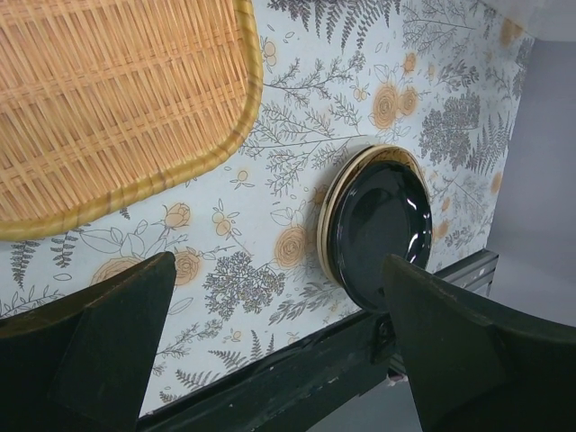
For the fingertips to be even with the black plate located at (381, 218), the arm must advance six inches.
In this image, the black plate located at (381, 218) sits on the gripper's right.
